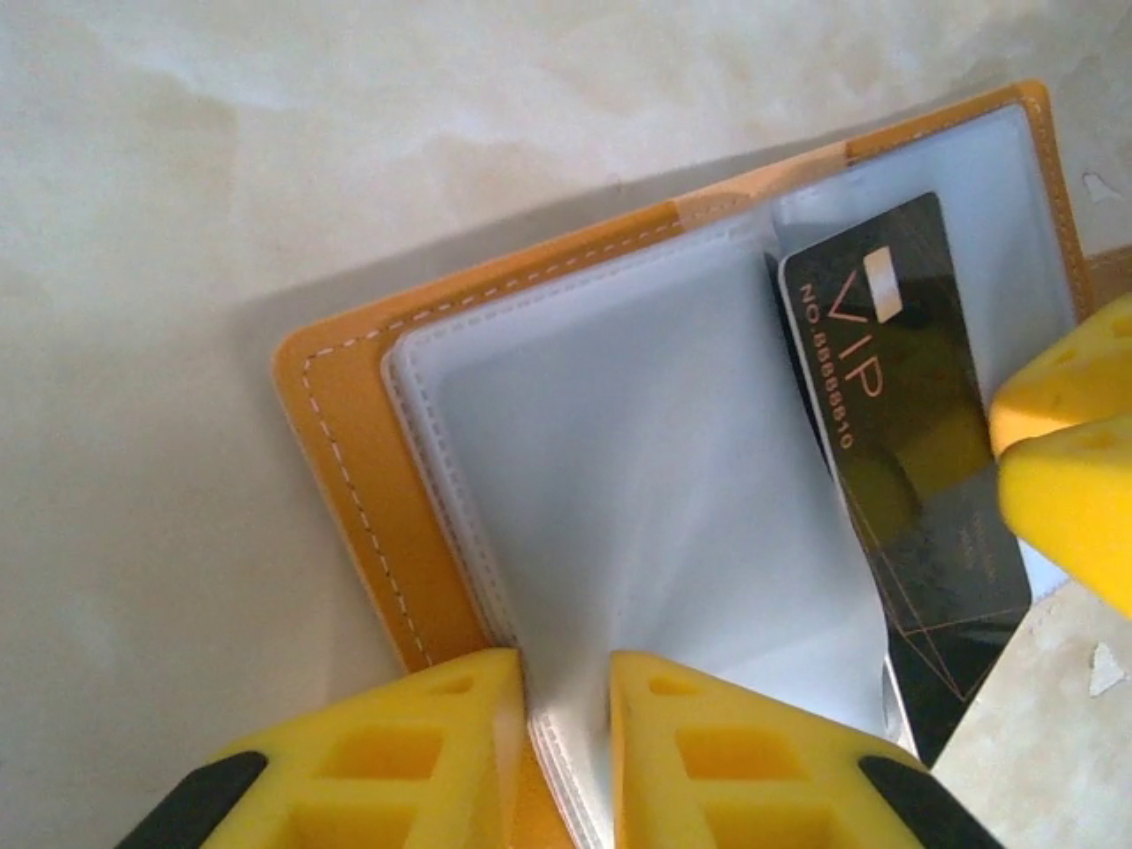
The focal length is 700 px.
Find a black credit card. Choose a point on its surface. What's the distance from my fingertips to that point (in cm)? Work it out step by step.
Where the fingertips would meet: pixel (560, 684), depth: about 9.4 cm
Black credit card: pixel (894, 443), depth: about 11.4 cm
Forward = object depth - fingertip depth = 11.4 - 9.4 = 2.0 cm
Right of the fingertips: about 5.5 cm
Down from the fingertips: about -3.2 cm
Total distance = sqrt(forward^2 + right^2 + down^2) = sqrt(2.0^2 + 5.5^2 + (-3.2)^2) = 6.7 cm
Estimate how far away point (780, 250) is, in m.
0.11
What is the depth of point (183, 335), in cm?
7.8
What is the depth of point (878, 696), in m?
0.11
